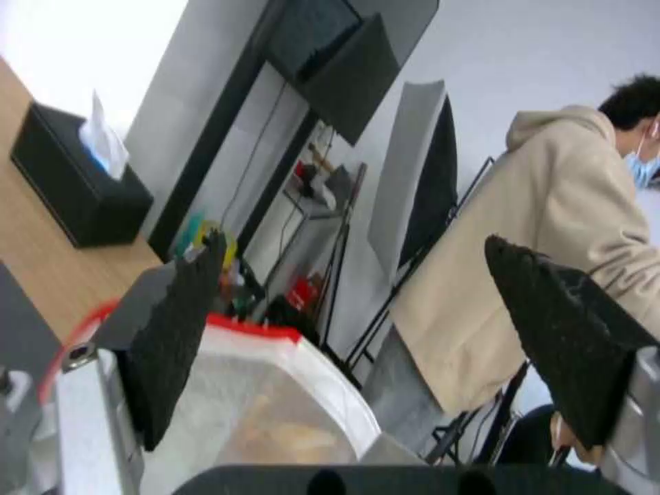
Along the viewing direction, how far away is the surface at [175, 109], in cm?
81.2 cm
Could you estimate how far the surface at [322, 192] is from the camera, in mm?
2110 mm
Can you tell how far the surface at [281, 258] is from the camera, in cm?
184.3 cm
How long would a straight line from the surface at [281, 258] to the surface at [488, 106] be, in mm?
1727 mm
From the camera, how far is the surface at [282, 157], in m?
1.338 m
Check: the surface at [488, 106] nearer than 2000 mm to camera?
no
